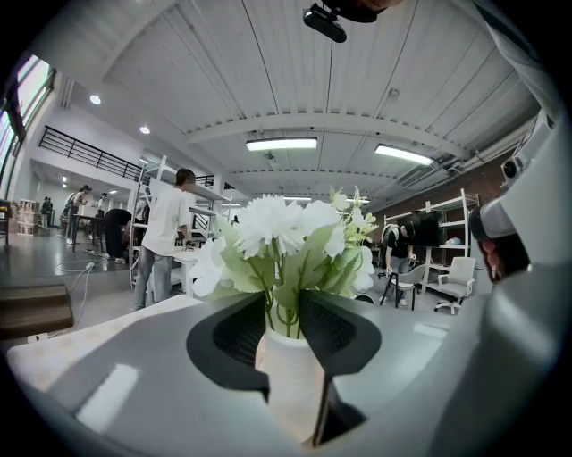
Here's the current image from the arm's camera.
Distance between the surface at (165, 213) and the surface at (331, 162) please
~3.47 metres

in the picture how much farther away the surface at (241, 151) is than the surface at (389, 122)
~1.39 metres

Say how far the surface at (391, 153) is from the surface at (389, 122).
~0.53 metres

Between the surface at (241, 151) and the surface at (258, 132), how far is it?
~0.85 metres

Please compare the surface at (331, 162) and the surface at (365, 145) and say which is nearer to the camera.
the surface at (365, 145)

